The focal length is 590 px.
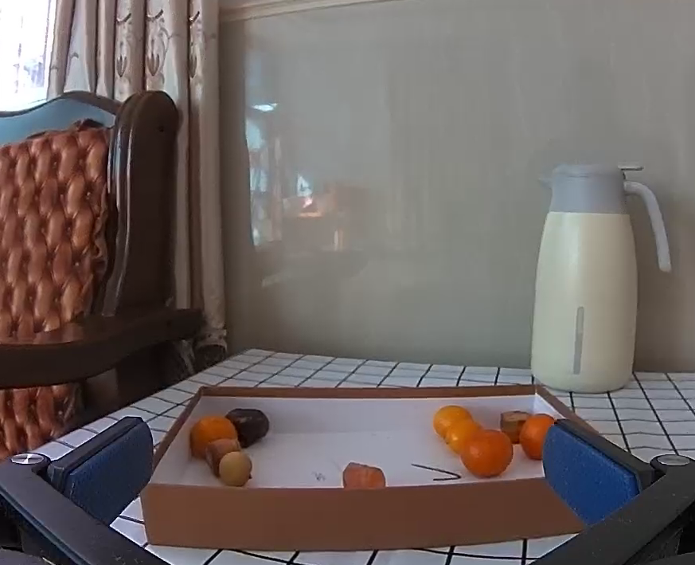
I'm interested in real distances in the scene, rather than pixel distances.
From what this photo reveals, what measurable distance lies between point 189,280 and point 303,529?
63.2 centimetres

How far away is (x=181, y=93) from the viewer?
35.10 inches

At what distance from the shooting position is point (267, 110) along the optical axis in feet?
3.01

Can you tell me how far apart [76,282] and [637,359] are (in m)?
0.80

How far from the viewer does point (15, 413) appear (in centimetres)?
77.3

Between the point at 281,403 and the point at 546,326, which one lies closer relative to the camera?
the point at 281,403

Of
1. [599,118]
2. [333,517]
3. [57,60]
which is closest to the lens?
[333,517]

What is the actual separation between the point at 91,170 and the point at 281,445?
1.737ft

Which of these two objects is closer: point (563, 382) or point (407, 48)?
point (563, 382)

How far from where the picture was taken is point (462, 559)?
34.2 centimetres

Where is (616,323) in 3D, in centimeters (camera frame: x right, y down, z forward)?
(32.0, 4.9, 65.8)

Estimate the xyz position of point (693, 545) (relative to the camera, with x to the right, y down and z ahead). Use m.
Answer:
(0.057, 0.043, 0.079)

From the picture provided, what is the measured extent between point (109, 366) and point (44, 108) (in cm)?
52.6

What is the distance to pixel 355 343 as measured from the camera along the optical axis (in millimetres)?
905

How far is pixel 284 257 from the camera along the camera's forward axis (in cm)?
93.1

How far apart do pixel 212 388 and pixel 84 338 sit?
20.8 centimetres

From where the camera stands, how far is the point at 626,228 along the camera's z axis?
26.10 inches

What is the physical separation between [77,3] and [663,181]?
1.01 m

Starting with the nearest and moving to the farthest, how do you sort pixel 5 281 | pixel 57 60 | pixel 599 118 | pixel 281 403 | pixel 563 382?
1. pixel 281 403
2. pixel 563 382
3. pixel 599 118
4. pixel 5 281
5. pixel 57 60

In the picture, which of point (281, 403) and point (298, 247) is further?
point (298, 247)

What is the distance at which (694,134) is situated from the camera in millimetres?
722

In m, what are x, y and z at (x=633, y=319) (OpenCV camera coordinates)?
(0.351, 0.045, 0.673)

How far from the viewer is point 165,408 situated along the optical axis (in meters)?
0.62
